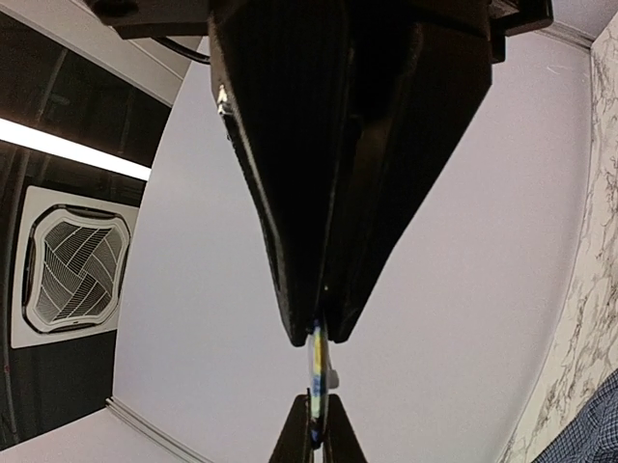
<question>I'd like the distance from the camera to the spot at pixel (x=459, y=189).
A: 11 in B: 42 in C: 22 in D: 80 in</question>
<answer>C</answer>
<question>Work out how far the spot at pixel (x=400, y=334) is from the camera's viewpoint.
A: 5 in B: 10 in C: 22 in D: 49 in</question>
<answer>C</answer>
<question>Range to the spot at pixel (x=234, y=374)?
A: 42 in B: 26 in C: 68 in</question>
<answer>B</answer>
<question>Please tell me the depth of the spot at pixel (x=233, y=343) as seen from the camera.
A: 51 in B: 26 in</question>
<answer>B</answer>
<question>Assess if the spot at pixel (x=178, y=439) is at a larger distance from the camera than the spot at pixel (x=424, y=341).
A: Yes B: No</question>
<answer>A</answer>
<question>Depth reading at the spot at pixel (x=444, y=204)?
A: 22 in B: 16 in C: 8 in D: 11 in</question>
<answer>A</answer>
